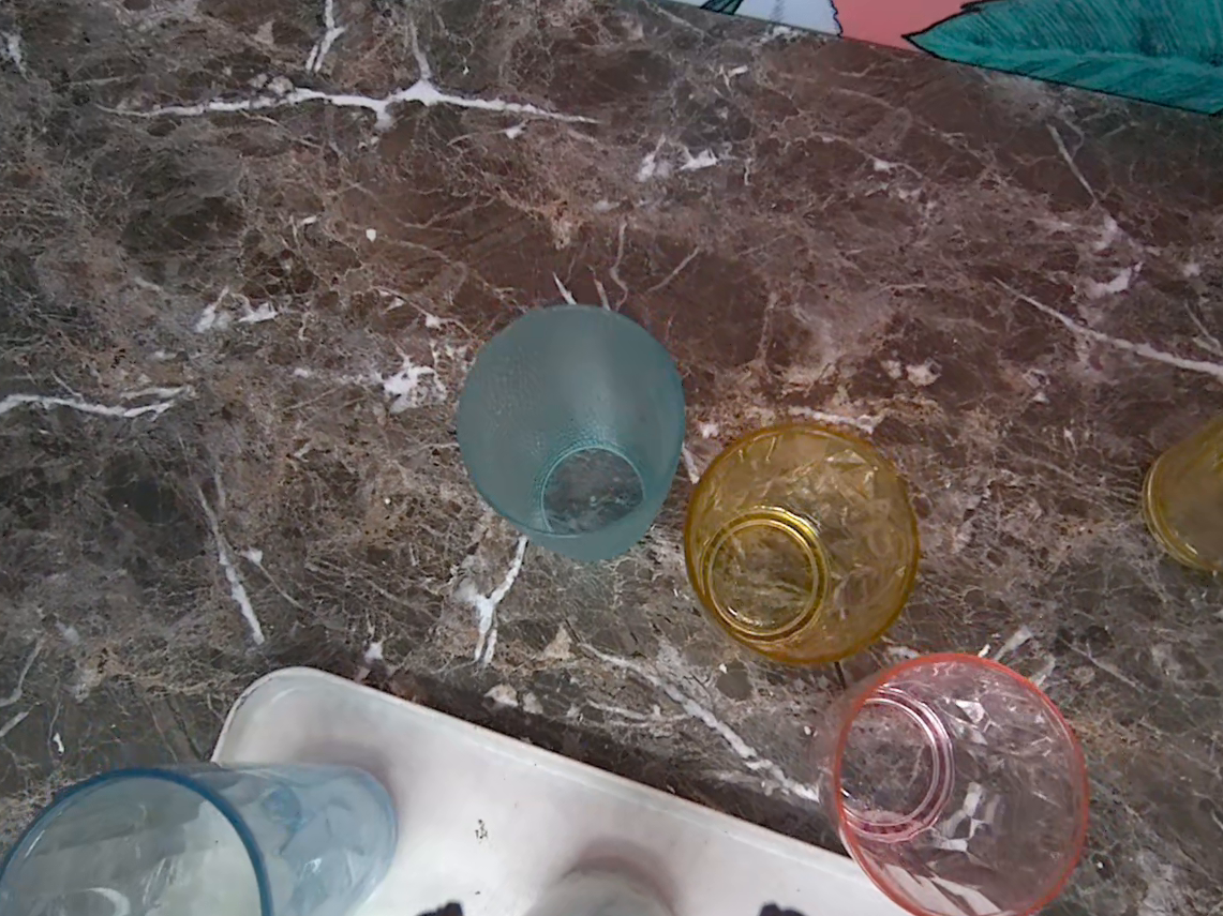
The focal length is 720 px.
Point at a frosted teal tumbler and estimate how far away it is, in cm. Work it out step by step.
Pixel: (572, 393)
Edge pixels: (519, 530), (625, 318)
Span in pixels = √((625 - 519)² + (530 - 318)²) = 237 px
Real span ≈ 8.0 cm
Distance = focal length × real span / span in pixels = 720 × 8.0 / 237 = 24.3 cm
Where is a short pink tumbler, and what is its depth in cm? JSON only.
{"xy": [951, 754], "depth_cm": 33.0}
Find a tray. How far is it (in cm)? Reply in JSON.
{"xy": [508, 813], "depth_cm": 33.4}
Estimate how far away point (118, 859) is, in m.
0.208
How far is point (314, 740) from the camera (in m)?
0.345
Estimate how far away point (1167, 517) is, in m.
0.330
